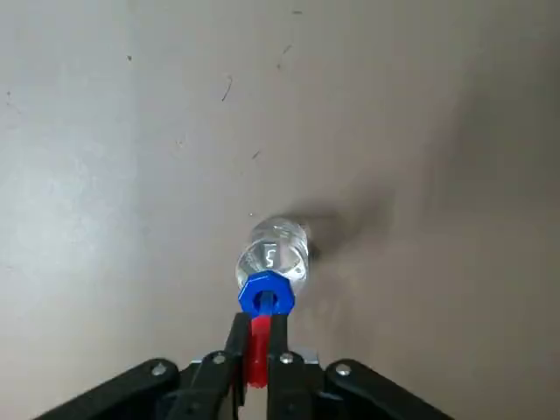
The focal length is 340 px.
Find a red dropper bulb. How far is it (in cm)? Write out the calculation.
Location: (256, 359)
Opposite edges: (256, 387), (260, 316)
Apparent span = √((260 - 256)² + (387 - 316)²) = 71 px
Actual span ≈ 3.0 cm
Distance from the camera = focal length · actual span / apparent span = 340 · 3.0 / 71 = 14.4 cm
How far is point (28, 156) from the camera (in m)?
0.31
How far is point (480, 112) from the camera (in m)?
0.28
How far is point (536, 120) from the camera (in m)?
0.28
